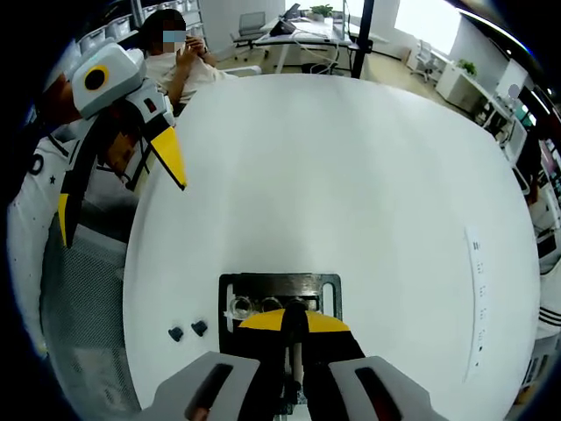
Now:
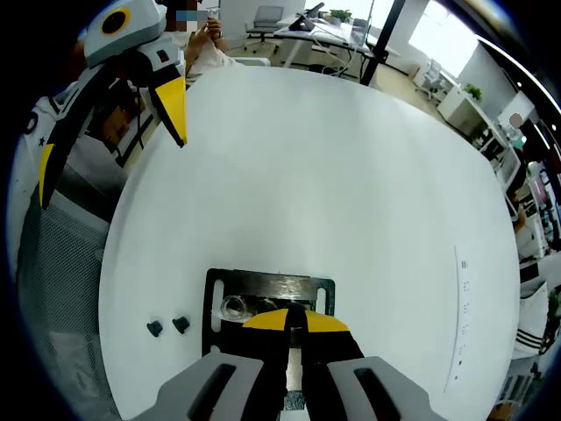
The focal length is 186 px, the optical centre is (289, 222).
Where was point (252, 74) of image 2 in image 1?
[242, 86]
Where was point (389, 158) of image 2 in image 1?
[385, 148]
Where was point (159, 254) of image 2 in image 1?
[175, 267]
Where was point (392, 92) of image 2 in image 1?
[387, 80]
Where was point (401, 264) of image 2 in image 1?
[407, 252]
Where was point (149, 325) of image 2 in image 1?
[170, 332]
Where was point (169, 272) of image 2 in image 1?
[186, 282]
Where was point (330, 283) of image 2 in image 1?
[336, 278]
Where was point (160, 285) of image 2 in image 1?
[179, 294]
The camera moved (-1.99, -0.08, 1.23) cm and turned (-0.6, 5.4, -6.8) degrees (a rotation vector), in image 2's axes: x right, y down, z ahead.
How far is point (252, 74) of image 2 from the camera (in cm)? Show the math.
Match in image 1: (242, 86)
Lens distortion: too large to triangulate
Depth ≈ 34.8 cm
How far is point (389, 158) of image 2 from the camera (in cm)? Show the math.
Match in image 1: (385, 148)
Lens distortion: too large to triangulate
Depth ≈ 28.6 cm
